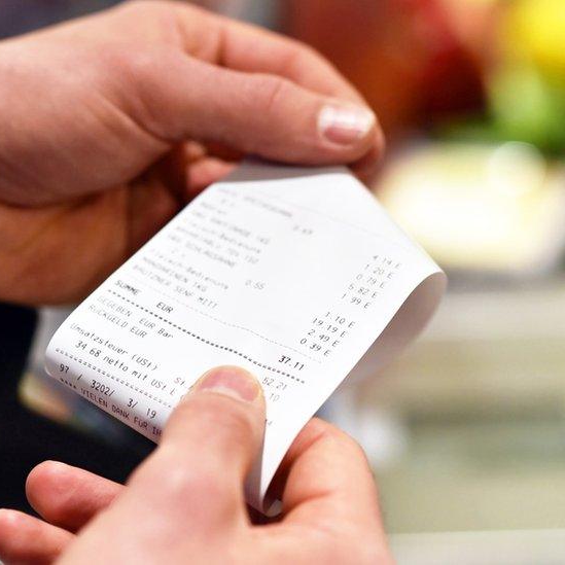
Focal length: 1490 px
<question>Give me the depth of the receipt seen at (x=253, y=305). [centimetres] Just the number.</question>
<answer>39.6</answer>
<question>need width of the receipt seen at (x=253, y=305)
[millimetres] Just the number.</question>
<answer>69</answer>
